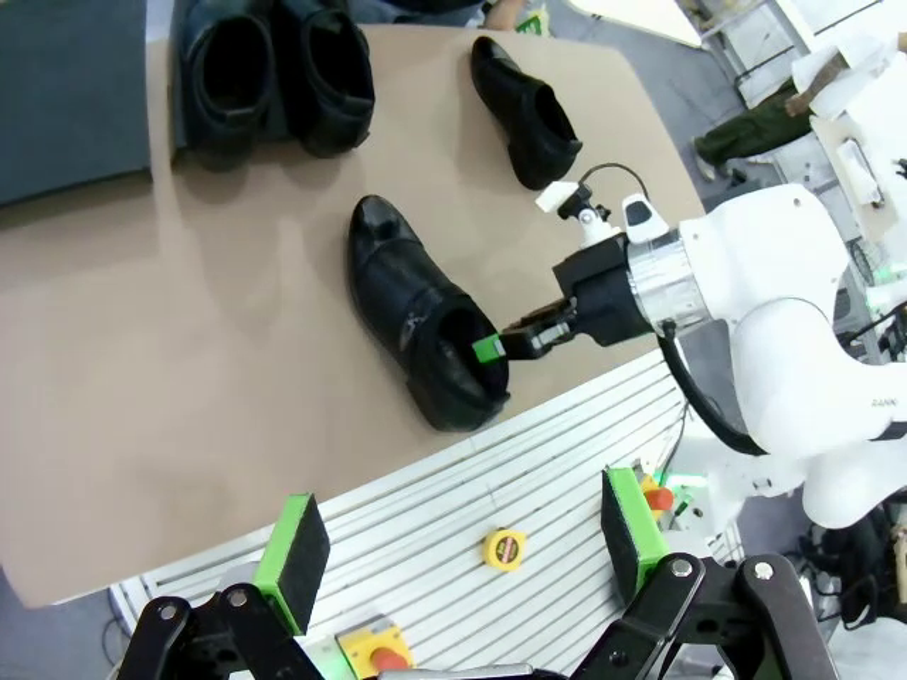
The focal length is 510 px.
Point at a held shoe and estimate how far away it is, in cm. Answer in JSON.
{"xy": [418, 319], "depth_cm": 48.0}
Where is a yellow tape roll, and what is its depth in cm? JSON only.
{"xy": [499, 547], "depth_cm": 69.8}
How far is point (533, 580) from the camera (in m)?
0.73
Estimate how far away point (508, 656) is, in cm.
67.7
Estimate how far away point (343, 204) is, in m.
0.57
